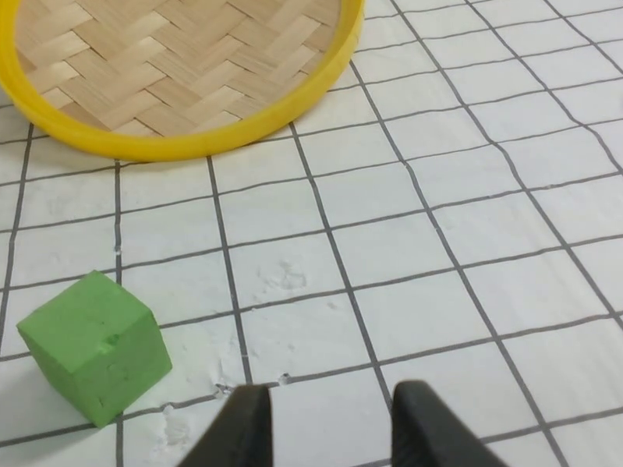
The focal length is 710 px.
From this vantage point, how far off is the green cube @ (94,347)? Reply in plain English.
The estimated depth of the green cube @ (94,347) from the camera is 8.7 in.
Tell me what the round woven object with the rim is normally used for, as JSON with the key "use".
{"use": "holding or carrying things"}
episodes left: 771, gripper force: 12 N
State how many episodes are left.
771 episodes
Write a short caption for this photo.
Green block and woven basket on a grid
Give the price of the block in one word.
Unknown
